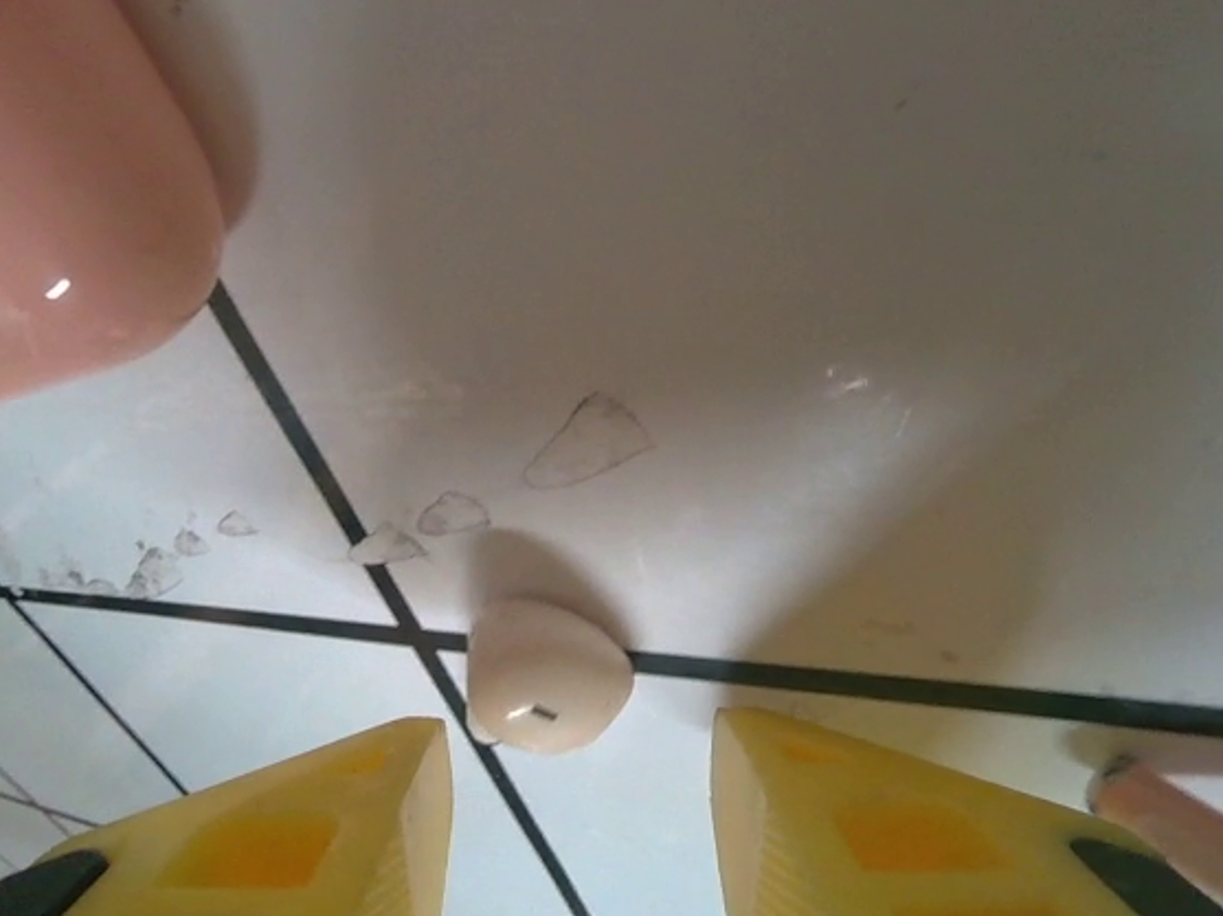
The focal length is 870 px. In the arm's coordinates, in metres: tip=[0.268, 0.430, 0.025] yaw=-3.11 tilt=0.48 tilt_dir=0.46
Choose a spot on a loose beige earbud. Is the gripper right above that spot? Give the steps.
Loose beige earbud: at (545, 677)
Where the gripper would land: (584, 748)
Gap right in the picture: about -0.005 m
Gap up in the picture: about 0.009 m
Picture right, in the arm's axes = (cos(yaw), sin(yaw)) = (cos(-3.11), sin(-3.11)) = (-1.000, -0.032)
Picture up, in the arm's axes = (-sin(yaw), cos(yaw)) = (0.032, -1.000)
Move = gap right * picture right + gap up * picture up = -0.005 * (-1.000, -0.032) + 0.009 * (0.032, -1.000) = (0.005, -0.009) m
New position = tip + move = (0.268, 0.430) + (0.005, -0.009) = (0.273, 0.421) m
Distance to move = sqrt(0.005^2 + (-0.009)^2) = 0.010 m
Lined up (within 0.02 m)? 0.010 < 0.02, so yes
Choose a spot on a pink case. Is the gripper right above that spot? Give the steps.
Pink case: at (12, 168)
Where the gripper would land: (584, 748)
Gap right in the picture: about -0.040 m
Gap up in the picture: about 0.063 m
Picture right, in the arm's axes = (cos(yaw), sin(yaw)) = (cos(-3.11), sin(-3.11)) = (-1.000, -0.032)
Picture up, in the arm's axes = (-sin(yaw), cos(yaw)) = (0.032, -1.000)
Move = gap right * picture right + gap up * picture up = -0.040 * (-1.000, -0.032) + 0.063 * (0.032, -1.000) = (0.042, -0.062) m
New position = tip + move = (0.268, 0.430) + (0.042, -0.062) = (0.310, 0.368) m
Distance to move = sqrt(0.042^2 + (-0.062)^2) = 0.075 m
Lined up (within 0.02 m)? 0.075 >= 0.02, so no
